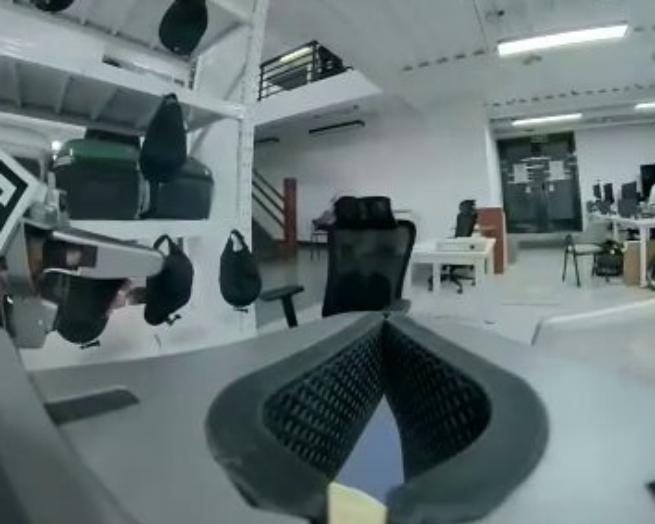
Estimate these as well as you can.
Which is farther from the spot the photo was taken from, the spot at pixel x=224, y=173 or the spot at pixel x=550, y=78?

the spot at pixel x=550, y=78

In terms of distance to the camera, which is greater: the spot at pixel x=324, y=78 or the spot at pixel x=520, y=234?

the spot at pixel x=520, y=234

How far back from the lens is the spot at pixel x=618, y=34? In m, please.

0.96 metres

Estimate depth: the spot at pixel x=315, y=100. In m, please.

3.68 metres

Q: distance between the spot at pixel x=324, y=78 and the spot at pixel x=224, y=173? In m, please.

3.28 metres

